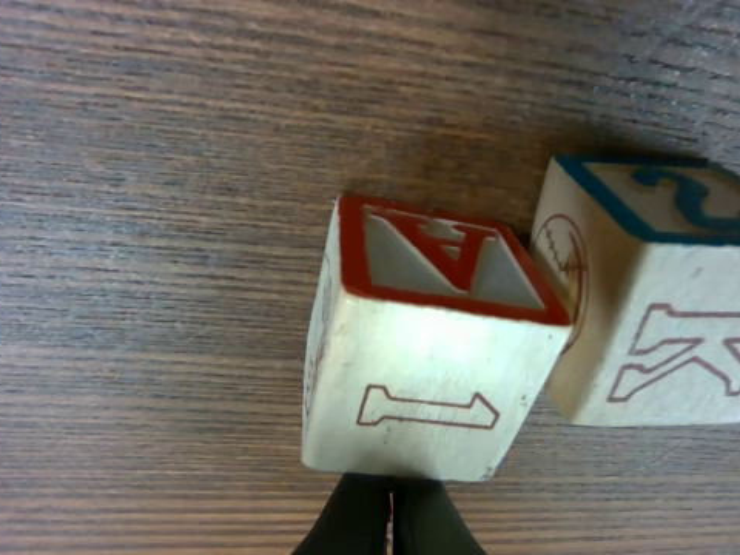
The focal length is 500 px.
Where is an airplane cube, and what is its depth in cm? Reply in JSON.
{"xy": [696, 272], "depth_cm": 5.8}
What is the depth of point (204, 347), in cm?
9.5
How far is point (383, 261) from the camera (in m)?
0.064
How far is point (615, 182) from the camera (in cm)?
7.0
